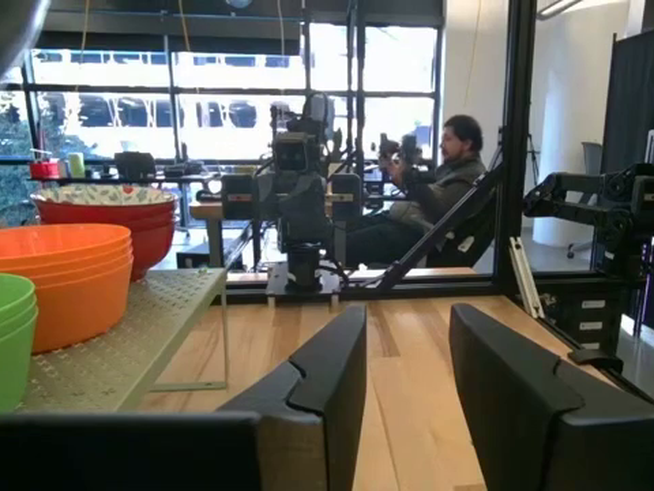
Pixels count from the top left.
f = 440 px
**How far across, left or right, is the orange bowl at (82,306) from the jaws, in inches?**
Left by 8.0 in.

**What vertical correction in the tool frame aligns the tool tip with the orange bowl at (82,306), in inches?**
Down by 3.2 in.

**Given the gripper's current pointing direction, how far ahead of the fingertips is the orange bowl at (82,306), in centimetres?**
16.6 cm.

